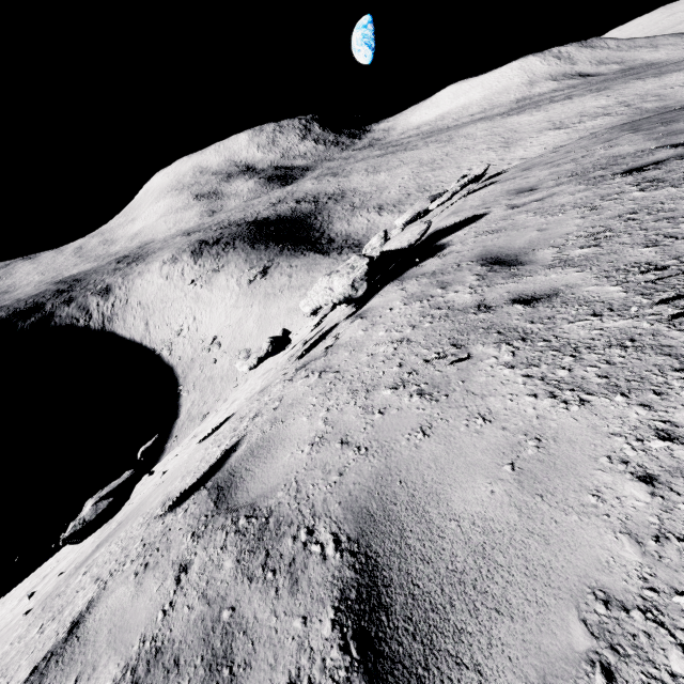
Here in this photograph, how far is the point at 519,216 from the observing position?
5727 mm

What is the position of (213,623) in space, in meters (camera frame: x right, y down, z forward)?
(-0.63, 1.38, 1.67)

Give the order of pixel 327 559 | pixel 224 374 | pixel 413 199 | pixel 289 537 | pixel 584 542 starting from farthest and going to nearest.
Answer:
pixel 413 199 → pixel 224 374 → pixel 289 537 → pixel 327 559 → pixel 584 542

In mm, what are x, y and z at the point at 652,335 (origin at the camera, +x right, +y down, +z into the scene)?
(1899, -42, 2092)

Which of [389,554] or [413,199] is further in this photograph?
[413,199]

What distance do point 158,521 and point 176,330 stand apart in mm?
62080

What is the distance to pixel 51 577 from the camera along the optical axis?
457 cm

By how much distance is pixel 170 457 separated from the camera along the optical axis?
294 inches

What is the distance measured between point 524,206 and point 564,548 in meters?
6.30

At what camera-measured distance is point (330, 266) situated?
51656mm

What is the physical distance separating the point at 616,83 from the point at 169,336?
102591 millimetres

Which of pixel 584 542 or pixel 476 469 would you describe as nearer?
pixel 584 542

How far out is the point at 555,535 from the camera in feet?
4.48

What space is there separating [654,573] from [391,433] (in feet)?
4.55

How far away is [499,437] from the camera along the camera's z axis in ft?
6.26

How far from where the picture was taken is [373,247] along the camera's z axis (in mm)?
10516

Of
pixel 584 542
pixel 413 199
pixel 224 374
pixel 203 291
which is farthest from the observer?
pixel 413 199

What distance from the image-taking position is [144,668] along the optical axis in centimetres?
160

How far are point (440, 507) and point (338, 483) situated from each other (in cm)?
68

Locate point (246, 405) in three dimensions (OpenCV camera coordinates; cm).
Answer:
(-159, 106, 568)

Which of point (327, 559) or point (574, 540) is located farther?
point (327, 559)

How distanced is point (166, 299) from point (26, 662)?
2696 inches

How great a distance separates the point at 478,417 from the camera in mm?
2113
